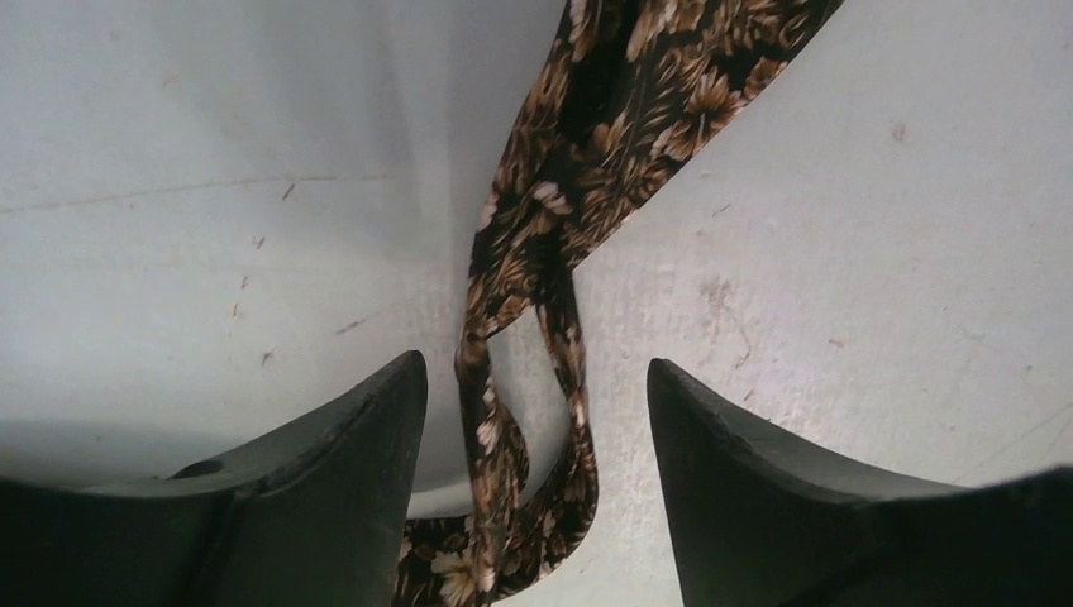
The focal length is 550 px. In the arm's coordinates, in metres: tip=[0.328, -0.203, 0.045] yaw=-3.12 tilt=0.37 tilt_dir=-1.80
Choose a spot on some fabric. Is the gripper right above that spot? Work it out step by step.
Fabric: pixel (661, 63)
Going straight down, the gripper lands at: (522, 304)
Gap right in the image ≈ 0.033 m
Gap up in the image ≈ 0.075 m
Image right, in the arm's axes = (cos(yaw), sin(yaw)) = (cos(-3.12), sin(-3.12)) = (-1.000, -0.022)
Image up, in the arm's axes = (-sin(yaw), cos(yaw)) = (0.022, -1.000)
Move = gap right × image right + gap up × image up = 0.033 × (-1.000, -0.022) + 0.075 × (0.022, -1.000) = (-0.031, -0.076) m
New position = tip + move = (0.328, -0.203) + (-0.031, -0.076) = (0.297, -0.279) m
Distance to move = √((-0.031)² + (-0.076)²) = 0.082 m
Lined up (within 0.02 m)? 0.082 ≥ 0.02, so no
